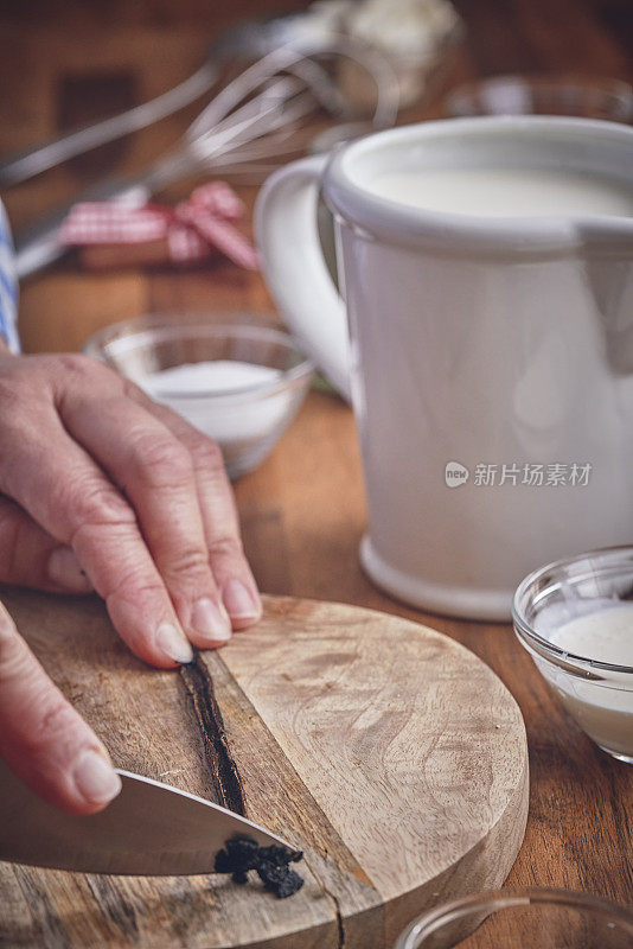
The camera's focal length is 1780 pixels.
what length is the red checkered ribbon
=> 9.0 centimeters.
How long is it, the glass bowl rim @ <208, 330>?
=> 9.3 centimeters.
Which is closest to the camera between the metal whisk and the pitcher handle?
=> The pitcher handle.
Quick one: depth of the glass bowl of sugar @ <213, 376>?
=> 69.6 centimeters.
